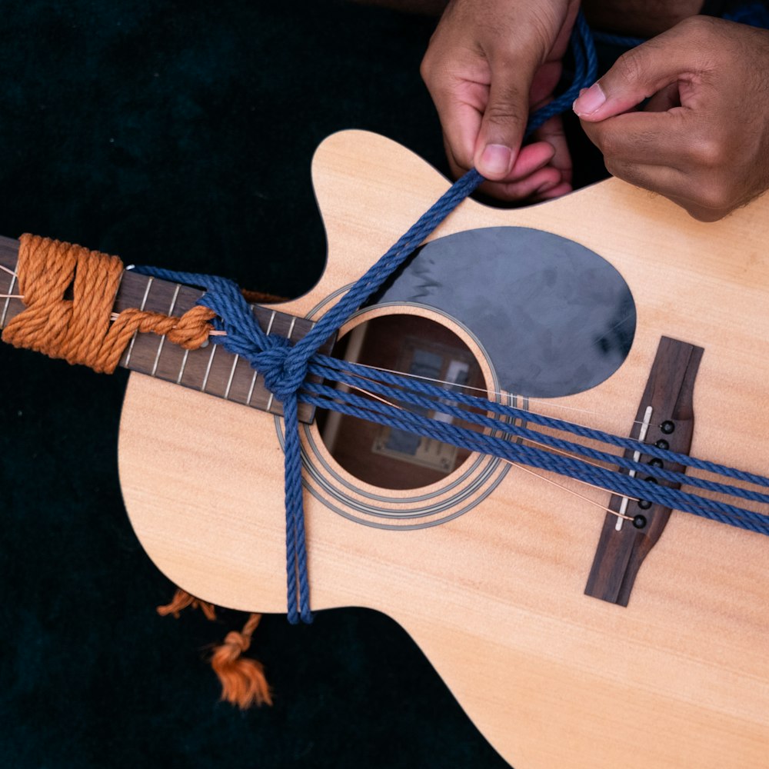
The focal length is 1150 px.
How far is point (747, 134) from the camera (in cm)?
62.8
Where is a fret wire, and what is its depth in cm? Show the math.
Location: (254, 370)
Endpoints: (249, 405), (273, 310)
Size in pixels = sqrt((273 - 249)^2 + (405 - 310)^2) = 98 px
Actual size ≈ 5.7 cm
Depth = focal length * actual size / size in pixels = 1150 * 5.7 / 98 = 66.9 cm
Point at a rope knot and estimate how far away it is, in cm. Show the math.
Location: (281, 368)
Endpoints: (271, 337), (291, 395)
Size in pixels = sqrt((291 - 271)^2 + (395 - 337)^2) = 61 px
Actual size ≈ 3.4 cm
Depth = focal length * actual size / size in pixels = 1150 * 3.4 / 61 = 64.1 cm
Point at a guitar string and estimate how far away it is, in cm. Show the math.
Location: (532, 471)
Endpoints: (345, 384), (631, 517)
Size in pixels = sqrt((631 - 345)^2 + (517 - 384)^2) = 315 px
Actual size ≈ 18.2 cm
Depth = focal length * actual size / size in pixels = 1150 * 18.2 / 315 = 66.4 cm
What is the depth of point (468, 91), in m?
0.679
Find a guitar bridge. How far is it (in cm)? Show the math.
Location: (658, 431)
Endpoints: (610, 602), (686, 344)
Size in pixels = sqrt((686 - 610)^2 + (602 - 344)^2) = 269 px
Actual size ≈ 15.4 cm
Depth = focal length * actual size / size in pixels = 1150 * 15.4 / 269 = 65.8 cm
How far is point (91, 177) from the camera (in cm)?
81.1
